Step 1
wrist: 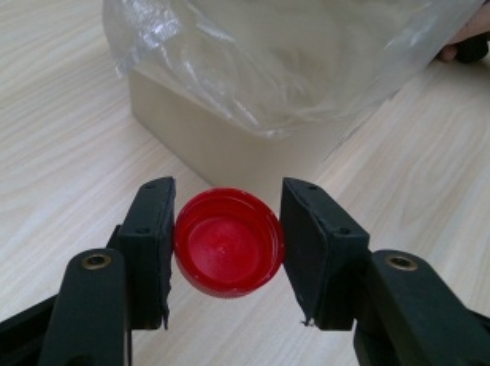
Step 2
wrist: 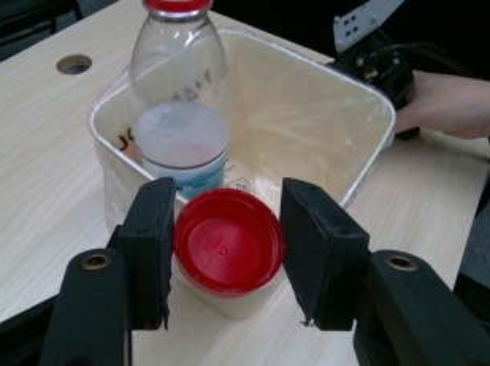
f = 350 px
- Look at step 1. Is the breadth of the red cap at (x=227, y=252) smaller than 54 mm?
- yep
